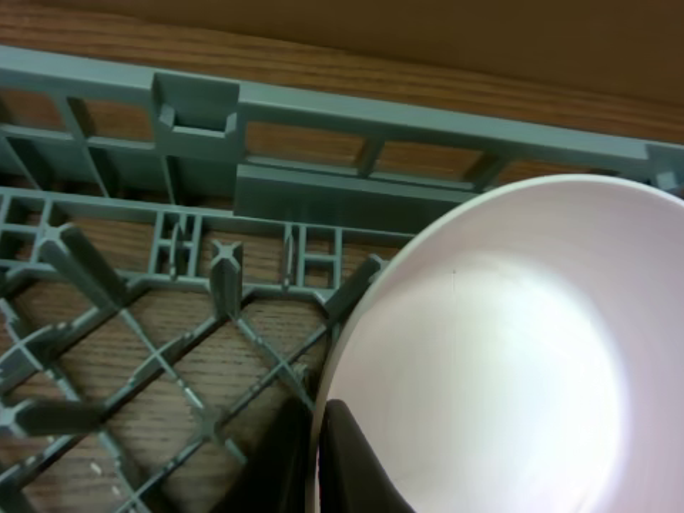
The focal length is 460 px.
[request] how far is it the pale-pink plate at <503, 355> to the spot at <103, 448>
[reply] 17.1 cm.
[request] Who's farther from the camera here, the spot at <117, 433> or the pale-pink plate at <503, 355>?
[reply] The spot at <117, 433>.
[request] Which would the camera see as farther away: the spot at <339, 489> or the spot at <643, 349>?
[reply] The spot at <643, 349>.
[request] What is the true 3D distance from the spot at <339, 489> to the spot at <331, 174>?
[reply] 15.2 cm.
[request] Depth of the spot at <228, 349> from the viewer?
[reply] 22.2 cm.
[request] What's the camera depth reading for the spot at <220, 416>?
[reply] 20.8 cm.
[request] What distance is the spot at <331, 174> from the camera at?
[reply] 19.7 cm.
